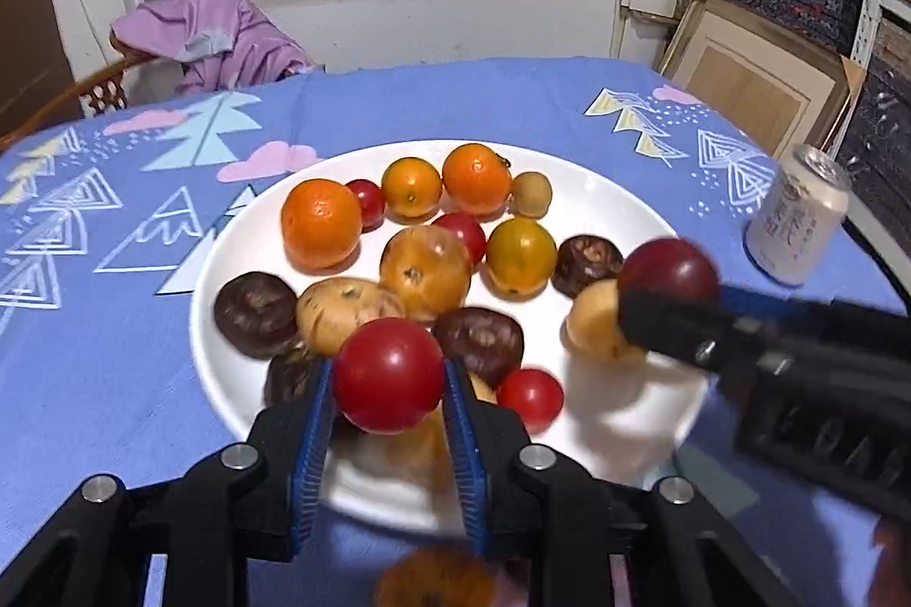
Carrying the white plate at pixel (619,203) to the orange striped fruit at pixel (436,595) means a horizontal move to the left in the frame.
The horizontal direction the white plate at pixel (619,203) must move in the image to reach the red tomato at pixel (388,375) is left.
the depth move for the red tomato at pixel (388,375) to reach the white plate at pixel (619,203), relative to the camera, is farther
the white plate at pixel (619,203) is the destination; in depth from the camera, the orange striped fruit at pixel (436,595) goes farther
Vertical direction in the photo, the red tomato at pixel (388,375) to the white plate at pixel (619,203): up.
